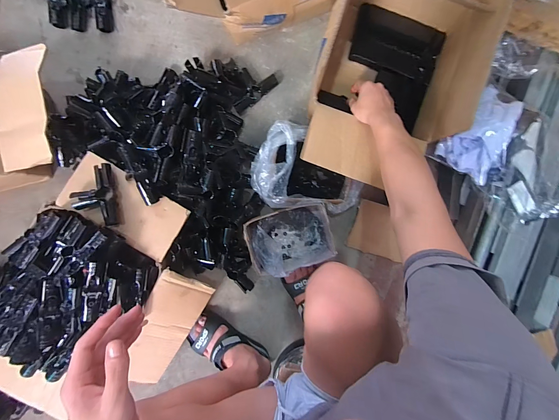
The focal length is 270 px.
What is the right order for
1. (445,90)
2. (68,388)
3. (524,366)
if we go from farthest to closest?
1. (445,90)
2. (68,388)
3. (524,366)

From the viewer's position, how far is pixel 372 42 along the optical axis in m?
0.726

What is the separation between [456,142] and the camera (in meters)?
0.646

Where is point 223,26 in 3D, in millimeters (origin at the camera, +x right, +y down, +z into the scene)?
(-148, -481, 712)

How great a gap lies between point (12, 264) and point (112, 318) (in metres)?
0.446

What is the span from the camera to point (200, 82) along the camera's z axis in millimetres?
636

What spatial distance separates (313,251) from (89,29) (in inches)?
31.60

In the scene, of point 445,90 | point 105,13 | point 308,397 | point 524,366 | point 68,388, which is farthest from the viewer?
point 105,13

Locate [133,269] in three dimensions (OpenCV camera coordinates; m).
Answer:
(-0.317, 0.128, 0.588)

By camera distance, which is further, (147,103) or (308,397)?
(147,103)

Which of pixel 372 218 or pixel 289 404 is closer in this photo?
pixel 289 404

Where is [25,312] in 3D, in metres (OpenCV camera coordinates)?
(-0.502, 0.202, 0.536)

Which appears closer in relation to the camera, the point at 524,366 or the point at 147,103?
the point at 524,366

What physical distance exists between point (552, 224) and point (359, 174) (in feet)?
1.847

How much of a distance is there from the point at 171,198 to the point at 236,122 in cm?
25.4

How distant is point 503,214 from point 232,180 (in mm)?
680

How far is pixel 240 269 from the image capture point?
0.732 meters

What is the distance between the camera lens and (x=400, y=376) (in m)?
0.282

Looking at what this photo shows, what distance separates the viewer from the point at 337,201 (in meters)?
0.664

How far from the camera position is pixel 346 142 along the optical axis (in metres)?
0.591

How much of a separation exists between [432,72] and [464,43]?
0.368 ft

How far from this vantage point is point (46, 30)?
694 millimetres

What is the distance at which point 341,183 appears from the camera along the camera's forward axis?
2.352ft
